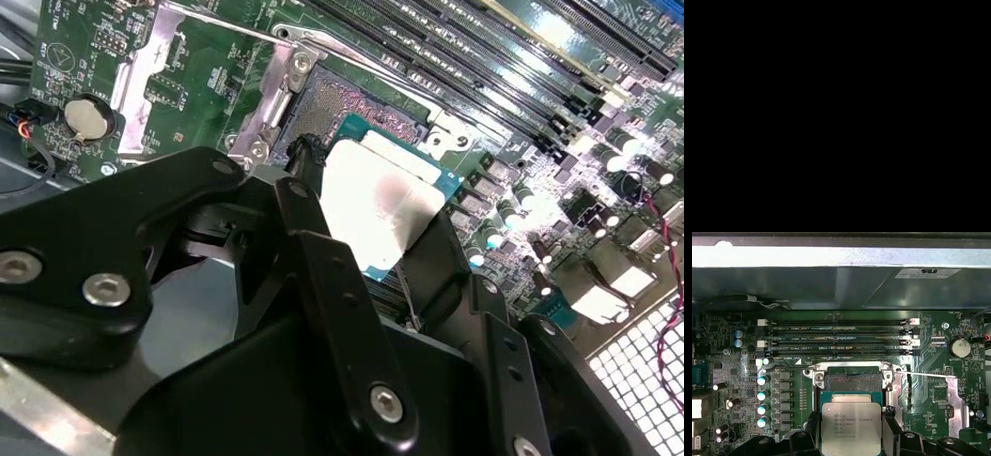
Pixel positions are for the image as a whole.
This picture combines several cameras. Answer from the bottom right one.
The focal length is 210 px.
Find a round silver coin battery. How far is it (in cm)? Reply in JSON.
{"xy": [960, 347], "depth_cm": 21.6}
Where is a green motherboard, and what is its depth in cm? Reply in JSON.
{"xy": [934, 398], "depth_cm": 21.9}
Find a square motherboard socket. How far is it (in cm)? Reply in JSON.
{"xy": [852, 377], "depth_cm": 21.3}
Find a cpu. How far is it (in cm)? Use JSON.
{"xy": [851, 431], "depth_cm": 14.8}
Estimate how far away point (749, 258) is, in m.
0.066
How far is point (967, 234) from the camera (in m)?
0.068
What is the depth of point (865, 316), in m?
0.216
